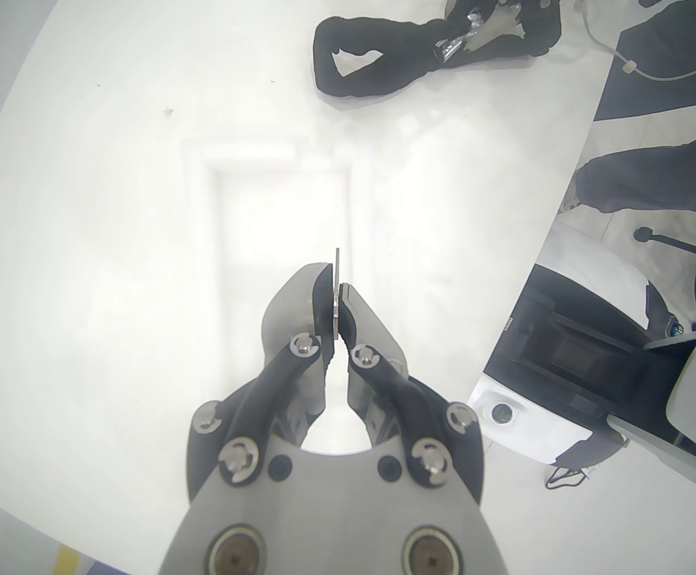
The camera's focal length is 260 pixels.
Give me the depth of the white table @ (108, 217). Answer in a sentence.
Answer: I'd estimate 0.250 meters.
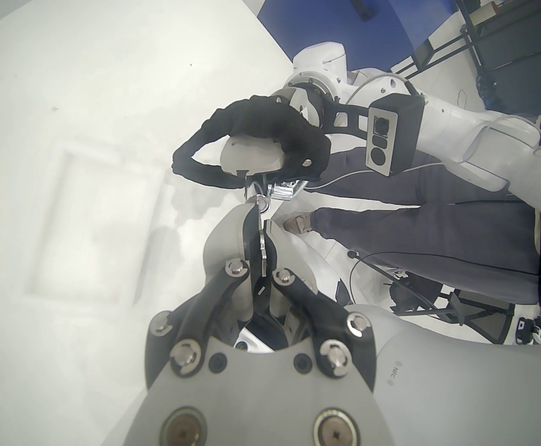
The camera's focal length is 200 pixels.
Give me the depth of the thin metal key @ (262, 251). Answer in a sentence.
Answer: I'd estimate 0.116 meters.
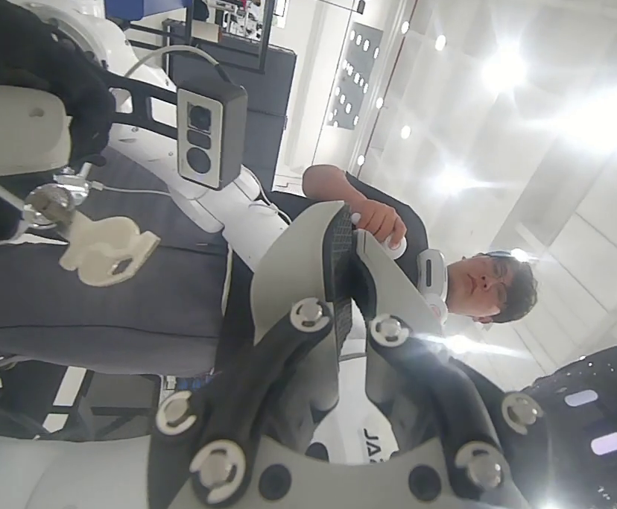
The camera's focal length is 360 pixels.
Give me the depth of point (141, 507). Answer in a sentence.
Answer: I'd estimate 0.348 meters.
